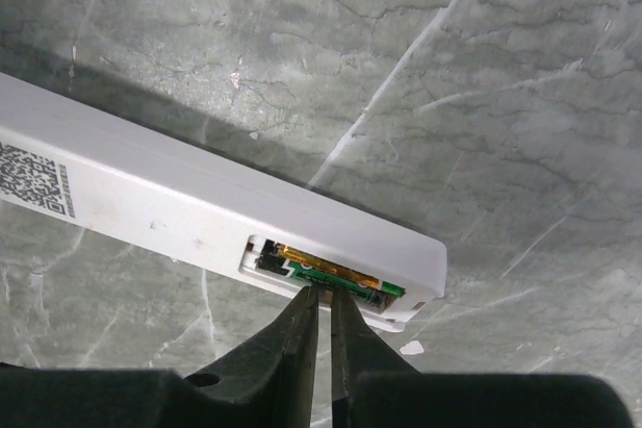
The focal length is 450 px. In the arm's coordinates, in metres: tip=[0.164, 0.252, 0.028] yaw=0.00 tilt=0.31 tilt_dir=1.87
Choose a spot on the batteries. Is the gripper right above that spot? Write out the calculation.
Batteries: pixel (319, 263)
Spot straight below the gripper: (331, 258)
Gap right in the picture: about -0.001 m
Gap up in the picture: about 0.012 m
Picture right, in the arm's axes = (cos(yaw), sin(yaw)) = (cos(0.00), sin(0.00)) = (1.000, 0.000)
Picture up, in the arm's axes = (-sin(yaw), cos(yaw)) = (0.000, 1.000)
Move = gap right * picture right + gap up * picture up = -0.001 * (1.000, 0.000) + 0.012 * (0.000, 1.000) = (-0.001, 0.012) m
Target = tip + move = (0.164, 0.252) + (-0.001, 0.012) = (0.163, 0.264) m
Distance to move = sqrt((-0.001)^2 + 0.012^2) = 0.012 m
Lined up (within 0.02 m)? 0.012 < 0.02, so yes
